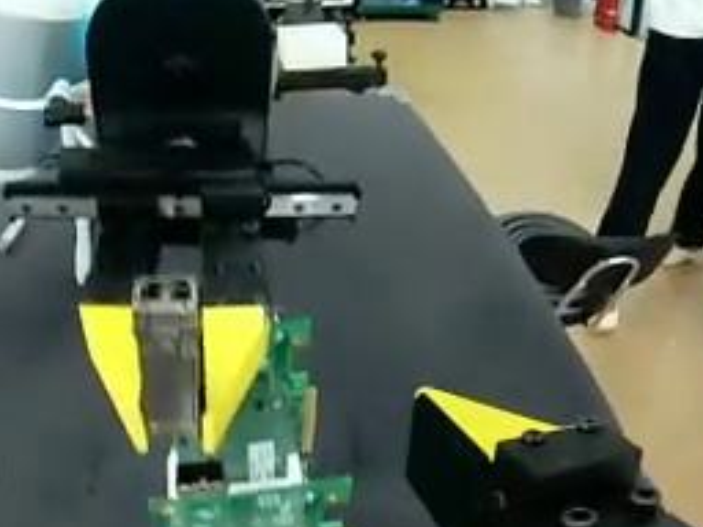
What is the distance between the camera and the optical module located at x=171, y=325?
about 0.116 metres

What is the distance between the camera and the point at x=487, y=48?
about 3.217 metres

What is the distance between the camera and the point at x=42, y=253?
about 0.478 metres

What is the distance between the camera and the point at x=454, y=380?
about 0.399 metres

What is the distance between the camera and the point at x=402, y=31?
about 3.403 metres

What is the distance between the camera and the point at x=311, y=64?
about 2.138 metres

